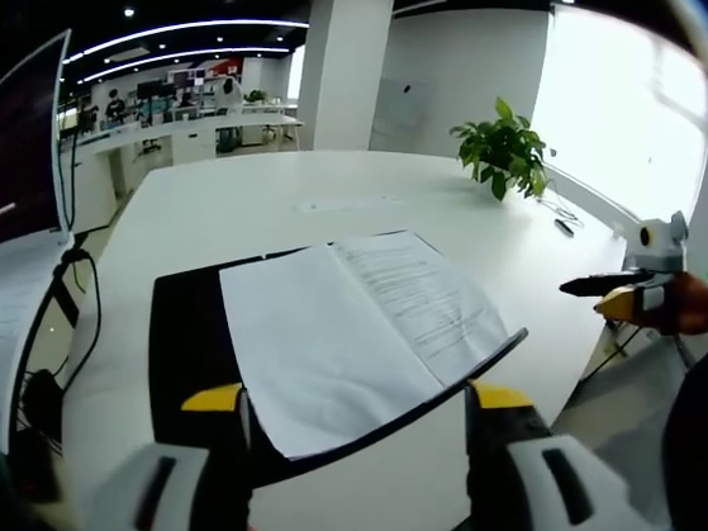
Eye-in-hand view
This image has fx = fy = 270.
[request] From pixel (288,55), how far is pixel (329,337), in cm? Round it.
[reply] About 800 cm apart.
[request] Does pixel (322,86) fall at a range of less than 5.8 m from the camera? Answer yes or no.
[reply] yes
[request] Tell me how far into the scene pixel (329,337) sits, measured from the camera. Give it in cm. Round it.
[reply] 30 cm or so.
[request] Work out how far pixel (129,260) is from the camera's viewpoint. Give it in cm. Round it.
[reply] Close to 36 cm.
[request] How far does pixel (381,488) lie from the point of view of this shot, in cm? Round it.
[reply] It's roughly 17 cm from the lens.
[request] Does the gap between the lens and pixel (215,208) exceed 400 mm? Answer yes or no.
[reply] yes
